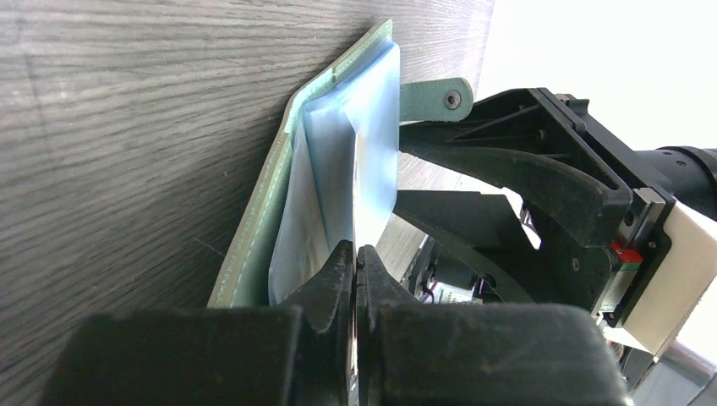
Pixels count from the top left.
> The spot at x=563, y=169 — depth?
13.3 cm
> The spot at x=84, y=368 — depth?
3.1 cm
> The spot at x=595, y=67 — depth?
59.3 cm
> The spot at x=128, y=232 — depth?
7.6 cm
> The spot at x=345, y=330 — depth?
7.4 cm
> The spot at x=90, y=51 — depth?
6.2 cm
